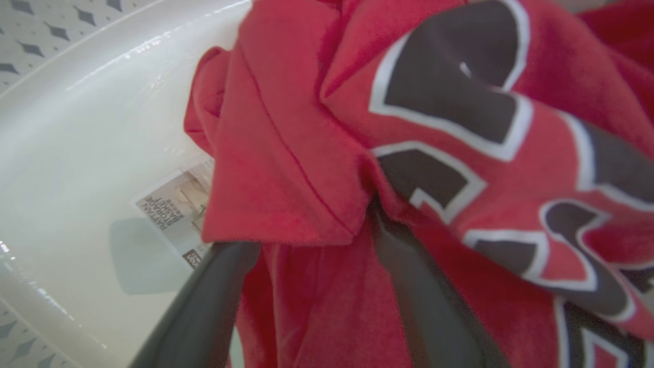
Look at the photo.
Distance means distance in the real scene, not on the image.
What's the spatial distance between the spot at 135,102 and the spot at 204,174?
5.2 centimeters
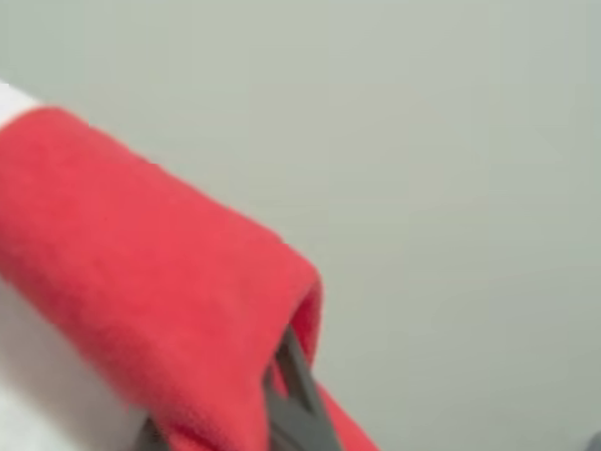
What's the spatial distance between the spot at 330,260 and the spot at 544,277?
20.2 centimeters
